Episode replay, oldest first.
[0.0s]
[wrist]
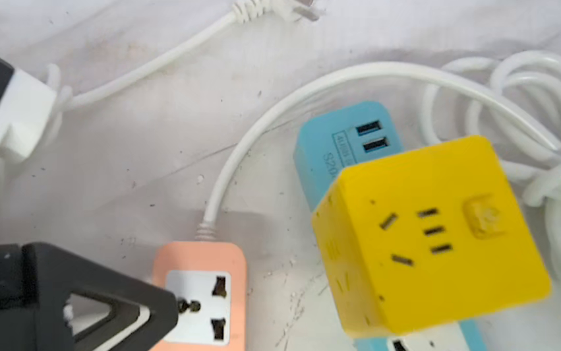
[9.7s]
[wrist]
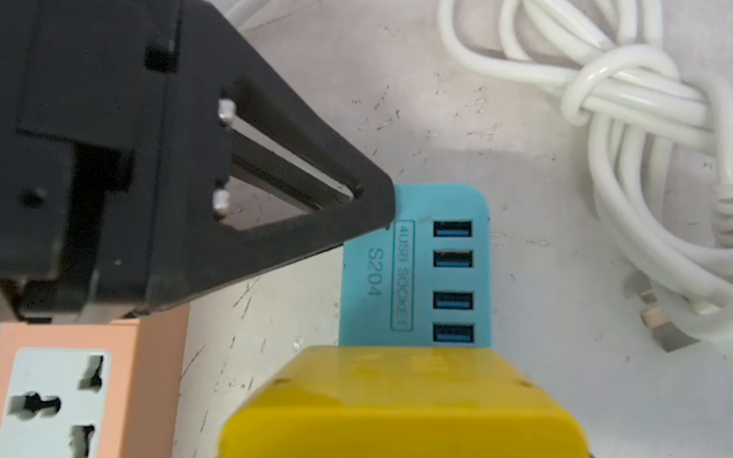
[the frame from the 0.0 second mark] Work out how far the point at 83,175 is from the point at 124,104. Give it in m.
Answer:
0.052 m
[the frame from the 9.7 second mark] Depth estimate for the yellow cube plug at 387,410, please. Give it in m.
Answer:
0.073 m
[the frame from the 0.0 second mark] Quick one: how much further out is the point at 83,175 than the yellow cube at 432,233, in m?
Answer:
0.093 m
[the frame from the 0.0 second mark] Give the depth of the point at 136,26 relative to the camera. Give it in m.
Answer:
0.304 m
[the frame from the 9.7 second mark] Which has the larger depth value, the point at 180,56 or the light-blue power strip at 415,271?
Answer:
the light-blue power strip at 415,271
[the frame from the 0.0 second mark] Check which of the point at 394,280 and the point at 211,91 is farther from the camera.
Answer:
the point at 211,91
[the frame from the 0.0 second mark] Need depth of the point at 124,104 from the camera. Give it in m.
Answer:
0.284 m
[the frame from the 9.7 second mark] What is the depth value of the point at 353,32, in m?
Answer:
0.206 m
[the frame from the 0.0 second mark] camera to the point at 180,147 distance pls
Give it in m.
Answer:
0.276 m
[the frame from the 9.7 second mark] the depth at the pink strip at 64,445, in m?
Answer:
0.155 m
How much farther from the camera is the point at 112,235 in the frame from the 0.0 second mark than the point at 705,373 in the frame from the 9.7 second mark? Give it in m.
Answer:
0.097 m
